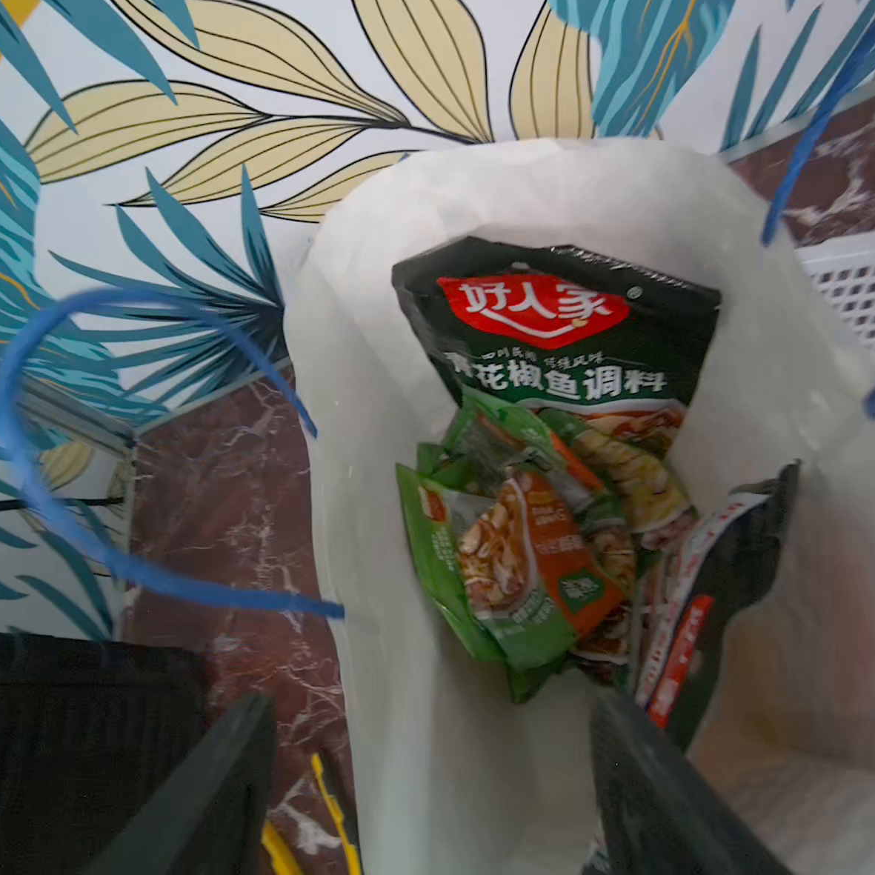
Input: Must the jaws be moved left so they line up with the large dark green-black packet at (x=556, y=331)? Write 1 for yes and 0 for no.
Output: 0
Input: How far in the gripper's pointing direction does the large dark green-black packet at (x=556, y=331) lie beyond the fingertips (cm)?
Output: around 22.2 cm
